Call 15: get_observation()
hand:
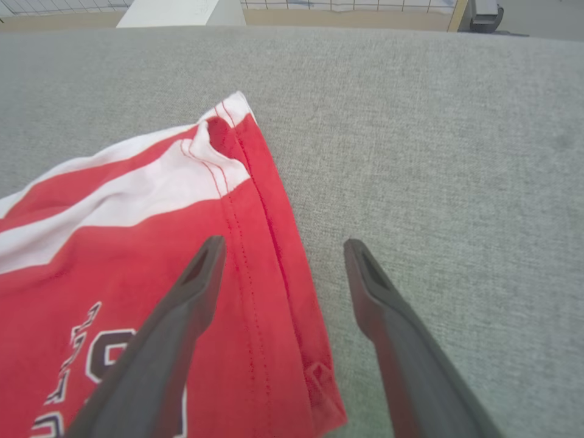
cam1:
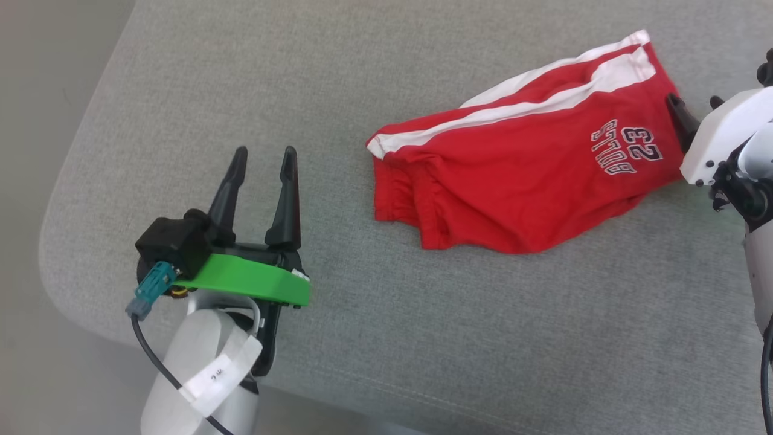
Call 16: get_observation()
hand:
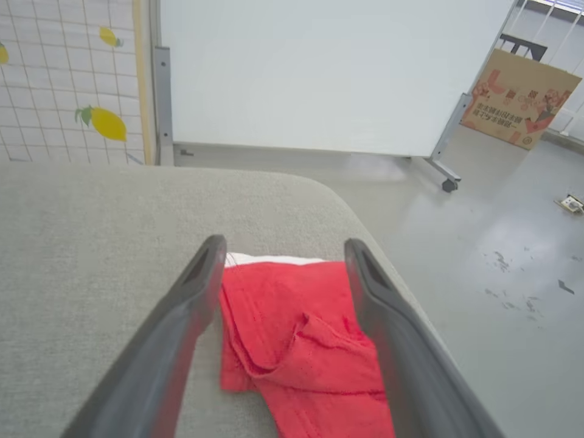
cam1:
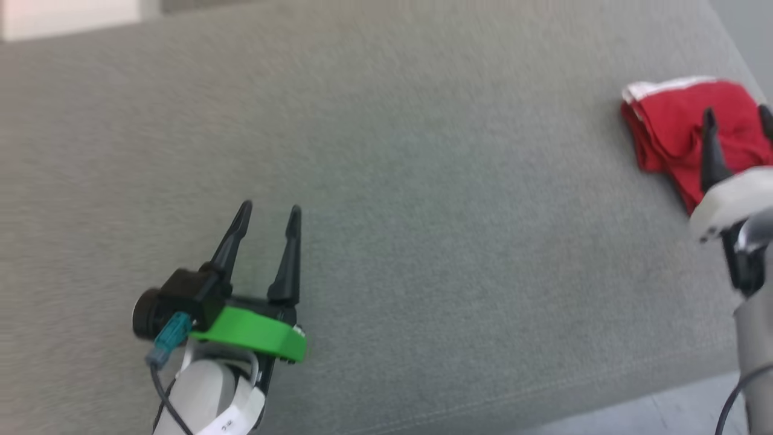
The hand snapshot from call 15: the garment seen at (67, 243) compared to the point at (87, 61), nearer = garment seen at (67, 243)
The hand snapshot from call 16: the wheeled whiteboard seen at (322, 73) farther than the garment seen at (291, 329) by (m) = 0.798
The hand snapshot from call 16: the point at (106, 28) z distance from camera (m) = 0.627
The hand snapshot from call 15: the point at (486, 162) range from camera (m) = 0.150
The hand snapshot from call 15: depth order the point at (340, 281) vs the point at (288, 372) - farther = point at (340, 281)
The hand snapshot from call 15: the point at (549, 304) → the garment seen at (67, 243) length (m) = 0.202
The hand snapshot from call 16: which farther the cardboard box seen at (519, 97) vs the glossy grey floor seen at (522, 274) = cardboard box
